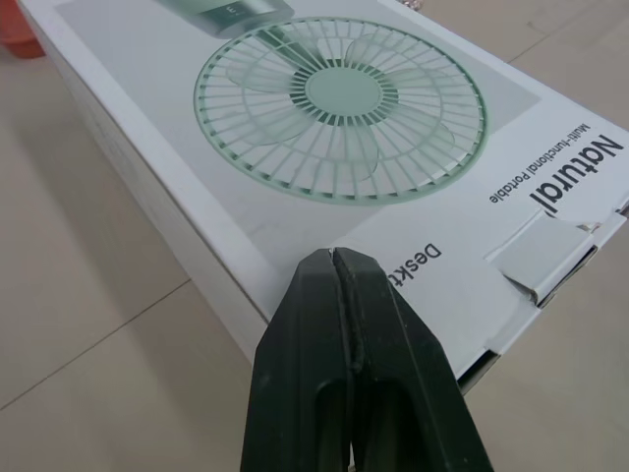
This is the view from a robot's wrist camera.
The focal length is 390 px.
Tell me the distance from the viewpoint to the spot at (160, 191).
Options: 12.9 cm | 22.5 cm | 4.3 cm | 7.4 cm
12.9 cm
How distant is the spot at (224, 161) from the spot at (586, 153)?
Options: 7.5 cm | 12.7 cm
12.7 cm
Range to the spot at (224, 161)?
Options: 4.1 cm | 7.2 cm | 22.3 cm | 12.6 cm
12.6 cm
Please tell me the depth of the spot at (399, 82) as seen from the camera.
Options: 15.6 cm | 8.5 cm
15.6 cm
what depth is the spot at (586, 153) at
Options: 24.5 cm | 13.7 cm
13.7 cm
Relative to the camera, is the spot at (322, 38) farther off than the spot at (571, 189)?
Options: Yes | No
Yes
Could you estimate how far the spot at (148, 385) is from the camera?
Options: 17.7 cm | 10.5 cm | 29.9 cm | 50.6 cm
17.7 cm
